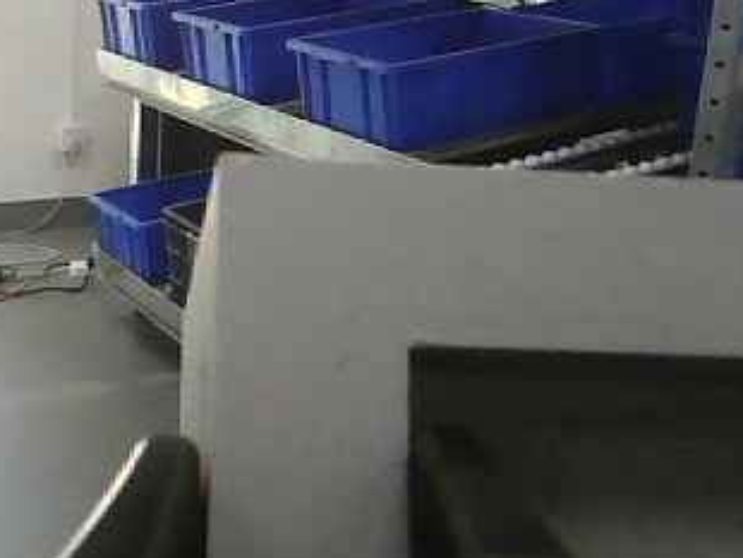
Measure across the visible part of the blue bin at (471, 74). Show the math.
Real size ~ 49.7 cm
Endpoints: (306, 103), (580, 56)
Apparent size = sqrt((580 - 306)**2 + (103 - 56)**2) = 278 px
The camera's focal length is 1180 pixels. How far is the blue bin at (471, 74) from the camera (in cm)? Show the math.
Distance = focal length * real size / apparent size = 1180 * 49.7 / 278 = 211.0 cm
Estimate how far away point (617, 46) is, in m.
2.160
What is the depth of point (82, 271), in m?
3.682
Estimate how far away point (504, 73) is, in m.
2.038
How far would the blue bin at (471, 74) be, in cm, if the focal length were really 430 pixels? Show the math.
Distance = focal length * real size / apparent size = 430 * 49.7 / 278 = 76.9 cm
